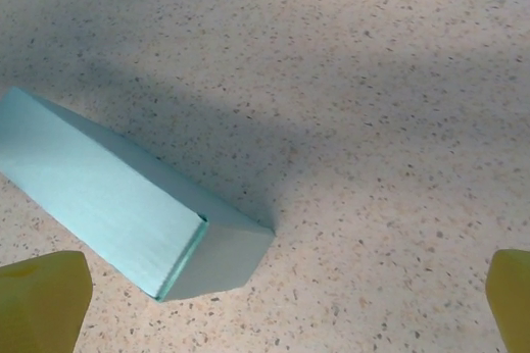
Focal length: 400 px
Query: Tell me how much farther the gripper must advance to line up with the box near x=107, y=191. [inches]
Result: Around 3.4 inches
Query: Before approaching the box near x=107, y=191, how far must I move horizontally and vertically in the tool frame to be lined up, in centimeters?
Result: Left by 8.4 centimeters; down by 4.0 centimeters
